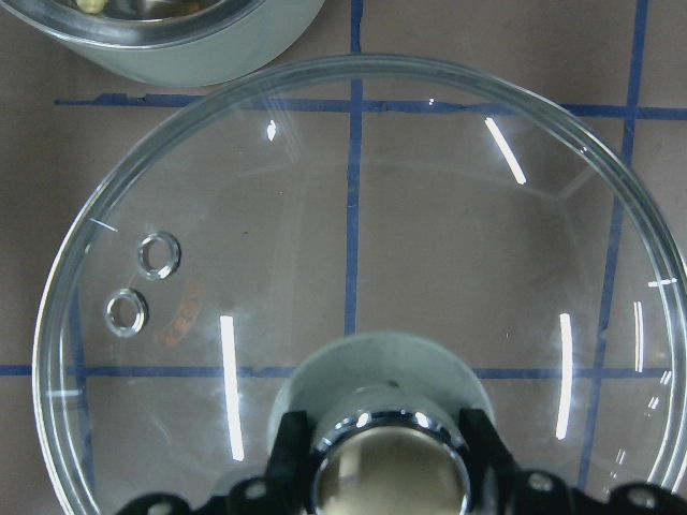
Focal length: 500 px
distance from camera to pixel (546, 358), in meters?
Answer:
0.46 m
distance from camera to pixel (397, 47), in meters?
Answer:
0.41 m
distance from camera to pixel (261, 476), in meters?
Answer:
0.12 m
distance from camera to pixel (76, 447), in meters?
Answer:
0.19 m
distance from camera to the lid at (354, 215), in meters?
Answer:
0.43 m
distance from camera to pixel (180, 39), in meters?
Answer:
0.28 m
